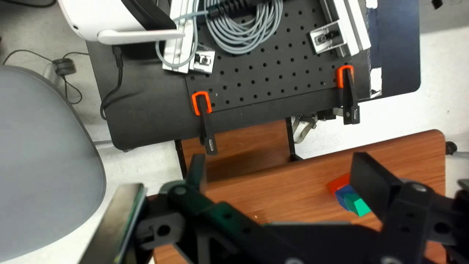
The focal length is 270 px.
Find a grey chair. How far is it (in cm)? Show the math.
Location: (47, 157)
Opposite edges: (53, 84), (53, 242)
Span in pixels = 242 − 84 = 158 px
Real span ≈ 41.9 cm
Distance = focal length × real span ÷ span in pixels = 270 × 41.9 ÷ 158 = 71.6 cm
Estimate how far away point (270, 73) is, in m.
0.480
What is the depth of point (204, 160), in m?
0.145
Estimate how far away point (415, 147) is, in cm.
55.1
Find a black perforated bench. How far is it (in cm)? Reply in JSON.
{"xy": [256, 81], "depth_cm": 47.8}
